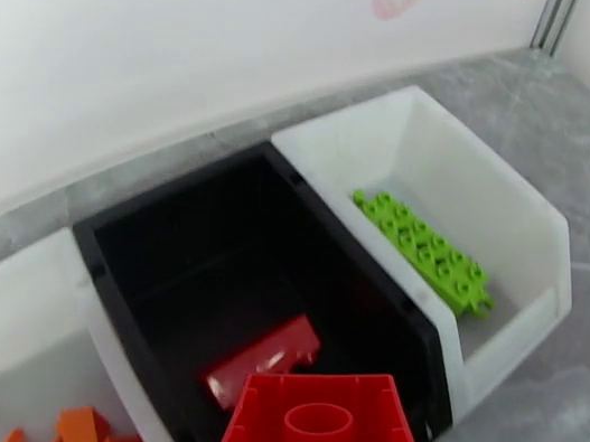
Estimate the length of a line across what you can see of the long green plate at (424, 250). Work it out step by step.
Actual size ≈ 11.0 cm
Edge pixels: (377, 191), (486, 311)
Apparent size = √((486 - 377)² + (311 - 191)²) = 162 px
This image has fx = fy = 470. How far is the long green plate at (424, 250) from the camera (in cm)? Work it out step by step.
Depth = focal length × actual size / apparent size = 470 × 11.0 / 162 = 31.9 cm
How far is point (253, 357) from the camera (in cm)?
22.7
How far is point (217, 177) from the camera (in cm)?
24.3
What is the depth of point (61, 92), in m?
0.296
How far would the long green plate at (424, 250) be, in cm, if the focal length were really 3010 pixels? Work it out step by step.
Depth = focal length × actual size / apparent size = 3010 × 11.0 / 162 = 204.4 cm
